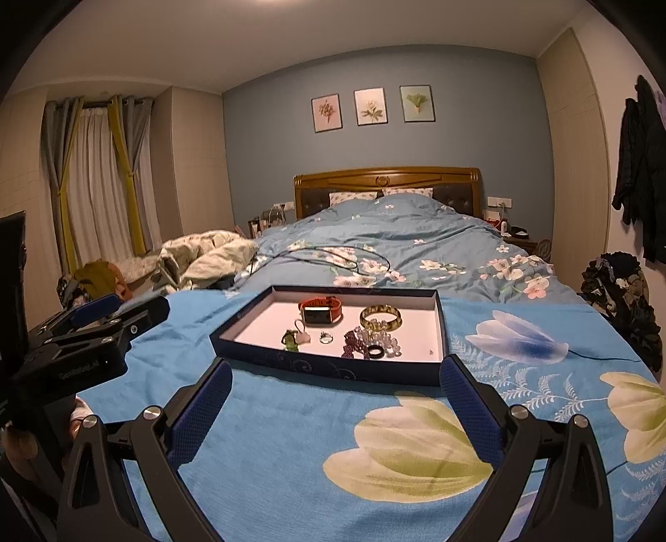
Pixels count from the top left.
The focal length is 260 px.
The spot at 393,96 nearer to the lens than the spot at 205,204? Yes or no?
yes

The spot at 296,90 nearer to the lens than the spot at 218,203? Yes or no?
yes

The spot at 222,134 nearer to the lens than the spot at 221,279? Yes or no?
no

How far does the spot at 323,90 lie from the point of view of this shot? (Unit: m)
approx. 2.03 m

How distant is the spot at 218,203 from the spot at 323,90? (Unit: m)
approx. 1.73 m

I want to know how far the spot at 222,134 is from the spot at 296,90. (Unit: m)
approx. 1.07 m

